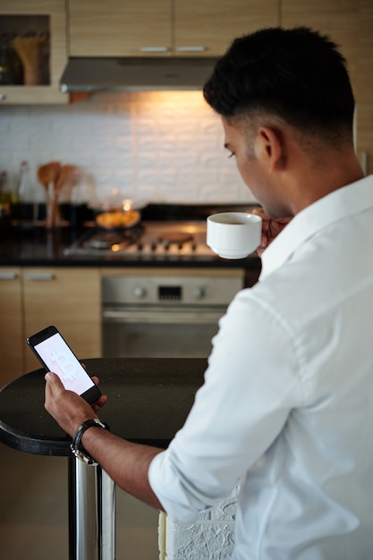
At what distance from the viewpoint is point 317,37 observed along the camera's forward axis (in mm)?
1171

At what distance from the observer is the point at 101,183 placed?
4.26 m

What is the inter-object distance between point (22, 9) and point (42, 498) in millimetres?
2107

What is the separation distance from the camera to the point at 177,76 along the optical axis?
12.0 ft

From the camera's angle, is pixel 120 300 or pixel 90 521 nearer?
pixel 90 521

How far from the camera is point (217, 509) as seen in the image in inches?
71.2

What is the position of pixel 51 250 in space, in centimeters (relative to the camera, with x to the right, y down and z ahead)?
(-61, -13, 380)

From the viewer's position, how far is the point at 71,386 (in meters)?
1.66

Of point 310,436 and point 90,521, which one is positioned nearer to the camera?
point 310,436

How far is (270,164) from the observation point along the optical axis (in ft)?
3.80

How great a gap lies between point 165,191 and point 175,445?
3.17 meters

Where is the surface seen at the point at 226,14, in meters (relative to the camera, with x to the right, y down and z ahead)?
(0.18, -1.16, 3.69)

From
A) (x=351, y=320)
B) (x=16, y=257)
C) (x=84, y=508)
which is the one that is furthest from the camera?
(x=16, y=257)

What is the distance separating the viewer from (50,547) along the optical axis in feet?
9.46

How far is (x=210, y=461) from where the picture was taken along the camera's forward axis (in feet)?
3.66

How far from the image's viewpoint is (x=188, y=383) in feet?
6.11

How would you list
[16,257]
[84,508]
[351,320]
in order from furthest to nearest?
1. [16,257]
2. [84,508]
3. [351,320]

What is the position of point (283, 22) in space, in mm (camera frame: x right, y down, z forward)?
(426, -1125, 3689)

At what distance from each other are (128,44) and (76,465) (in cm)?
251

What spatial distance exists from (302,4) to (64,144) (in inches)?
53.3

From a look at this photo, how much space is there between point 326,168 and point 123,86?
2618mm

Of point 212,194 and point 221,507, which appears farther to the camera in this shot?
point 212,194

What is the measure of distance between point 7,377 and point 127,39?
5.24 feet
